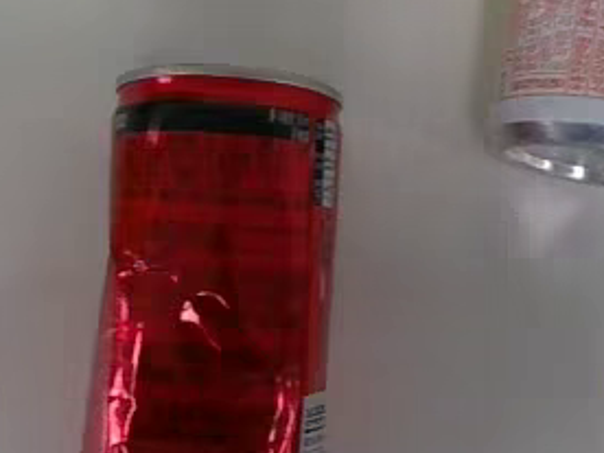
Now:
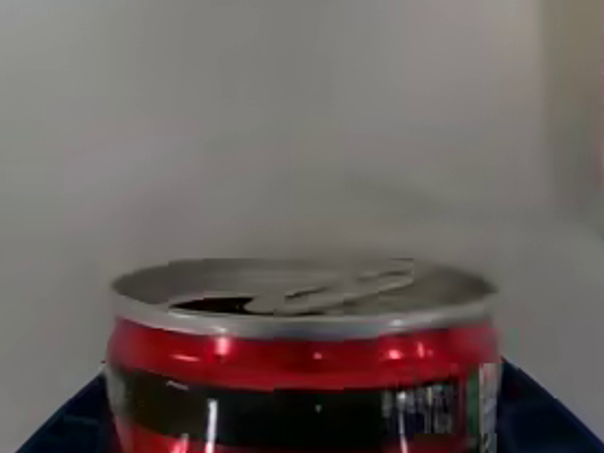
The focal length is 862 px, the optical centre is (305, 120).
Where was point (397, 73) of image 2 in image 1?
[383, 35]
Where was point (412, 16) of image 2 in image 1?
[398, 3]
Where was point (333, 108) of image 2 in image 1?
[340, 47]
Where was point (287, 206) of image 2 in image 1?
hidden
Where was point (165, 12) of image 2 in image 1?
out of view
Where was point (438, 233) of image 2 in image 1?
[390, 136]
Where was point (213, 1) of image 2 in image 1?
out of view
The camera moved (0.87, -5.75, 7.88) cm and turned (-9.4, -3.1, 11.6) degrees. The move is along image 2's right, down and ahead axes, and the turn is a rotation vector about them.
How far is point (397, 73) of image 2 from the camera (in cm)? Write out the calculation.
Match in image 1: (383, 35)
Lens distortion: small
Corrected for the turn = (383, 35) rotated by (9.4, 3.1, -11.6) degrees = (399, -131)
Parallax in y = -131 - 73 = -204 px
Pixels from centre = -131 - 120 = -251 px
Depth = (focal length * move down - pixels from centre * move ahead) / parallax = (862 * (-5.75) - (-251) * 7.88) / (-204) = (-4956.5 - (-1977.88)) / (-204) = -2978.62 / (-204) = 14.6 cm
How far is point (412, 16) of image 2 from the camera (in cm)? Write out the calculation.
Match in image 1: (398, 3)
Lens distortion: small
Corrected for the turn = (398, 3) rotated by (9.4, 3.1, -11.6) degrees = (408, -168)
Parallax in y = -168 - 16 = -184 px
Pixels from centre = -168 - 120 = -288 px
Depth = (focal length * move down - pixels from centre * move ahead) / parallax = (862 * (-5.75) - (-288) * 7.88) / (-184) = (-4956.5 - (-2269.44)) / (-184) = -2687.06 / (-184) = 14.6 cm
